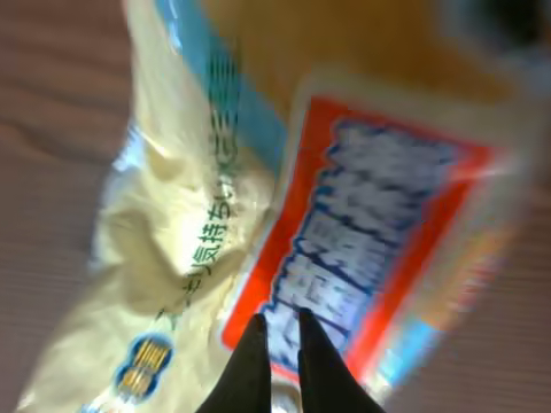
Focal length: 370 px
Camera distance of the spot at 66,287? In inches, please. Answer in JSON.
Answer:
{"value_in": 6.2}
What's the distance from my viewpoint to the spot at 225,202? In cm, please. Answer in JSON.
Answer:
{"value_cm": 13.4}
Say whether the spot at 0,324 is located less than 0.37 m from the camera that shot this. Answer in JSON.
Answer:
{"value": true}
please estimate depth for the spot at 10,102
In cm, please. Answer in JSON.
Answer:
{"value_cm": 12.7}
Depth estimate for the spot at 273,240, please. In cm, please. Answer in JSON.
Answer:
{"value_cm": 13.4}
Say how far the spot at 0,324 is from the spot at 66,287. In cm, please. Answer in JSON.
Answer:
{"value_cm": 4.4}
